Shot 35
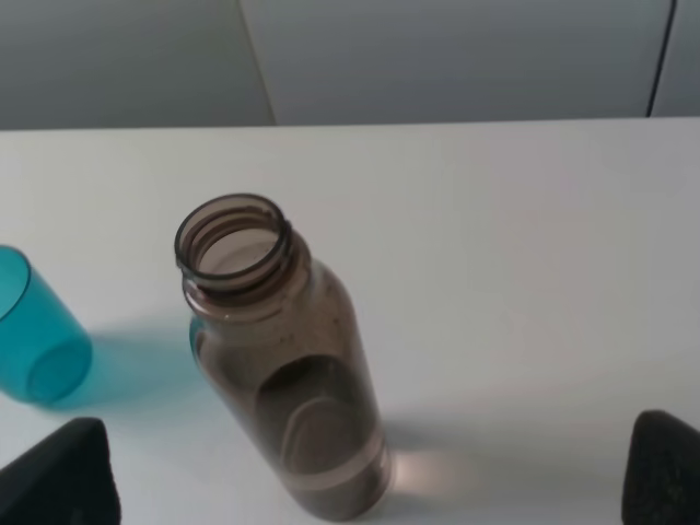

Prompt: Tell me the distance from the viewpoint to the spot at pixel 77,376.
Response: 43.8 centimeters

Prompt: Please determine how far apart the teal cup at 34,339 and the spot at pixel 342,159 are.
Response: 25.8 centimeters

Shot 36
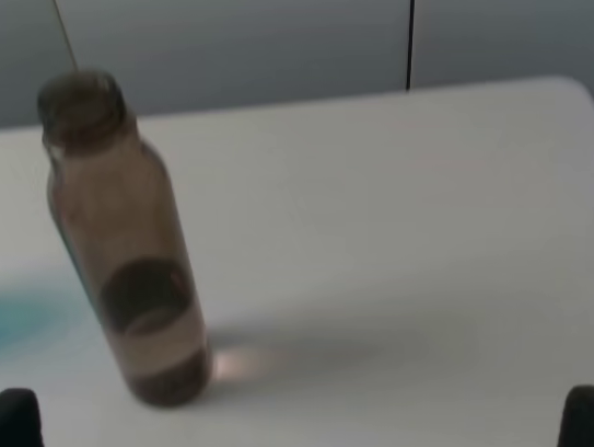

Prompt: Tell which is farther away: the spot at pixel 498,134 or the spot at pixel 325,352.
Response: the spot at pixel 498,134

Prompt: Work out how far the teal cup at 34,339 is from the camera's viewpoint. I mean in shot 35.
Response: 40.1 centimeters

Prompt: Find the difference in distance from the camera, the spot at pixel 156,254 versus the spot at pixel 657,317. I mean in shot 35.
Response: 7.9 centimeters

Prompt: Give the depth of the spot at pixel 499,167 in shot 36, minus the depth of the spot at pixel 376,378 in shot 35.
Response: 14.6 centimeters

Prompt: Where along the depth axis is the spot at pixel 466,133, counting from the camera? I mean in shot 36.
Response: 59.4 centimeters

